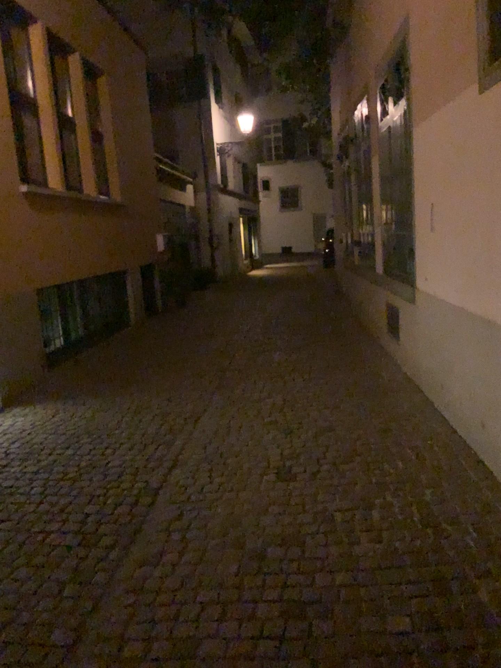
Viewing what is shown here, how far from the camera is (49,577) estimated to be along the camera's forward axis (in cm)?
262

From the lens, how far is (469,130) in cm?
315

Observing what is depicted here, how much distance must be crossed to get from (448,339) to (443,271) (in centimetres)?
47

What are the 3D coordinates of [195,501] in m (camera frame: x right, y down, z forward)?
(-0.31, 1.00, 3.24)

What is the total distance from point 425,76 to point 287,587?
342 cm

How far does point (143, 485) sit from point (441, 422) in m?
2.12

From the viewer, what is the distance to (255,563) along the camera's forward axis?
2.57 m

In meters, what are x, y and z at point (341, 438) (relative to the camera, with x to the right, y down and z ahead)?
(0.65, 0.78, 3.94)

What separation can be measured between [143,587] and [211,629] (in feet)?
1.46

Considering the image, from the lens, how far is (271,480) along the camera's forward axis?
342 centimetres

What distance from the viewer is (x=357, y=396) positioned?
482 cm

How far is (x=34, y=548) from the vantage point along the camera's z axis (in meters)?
2.87

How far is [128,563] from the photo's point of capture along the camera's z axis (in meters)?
2.68

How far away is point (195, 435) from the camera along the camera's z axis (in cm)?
428

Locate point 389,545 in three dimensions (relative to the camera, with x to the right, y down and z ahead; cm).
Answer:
(64, 101, 260)

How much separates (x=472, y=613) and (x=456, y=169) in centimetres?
239

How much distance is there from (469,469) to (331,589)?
135 cm

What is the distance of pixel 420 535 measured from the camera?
2.66 m
